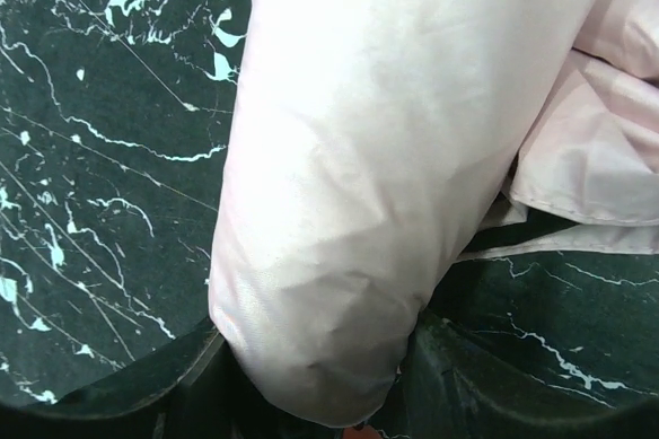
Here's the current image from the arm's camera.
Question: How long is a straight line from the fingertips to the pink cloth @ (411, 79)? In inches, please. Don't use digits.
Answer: three inches

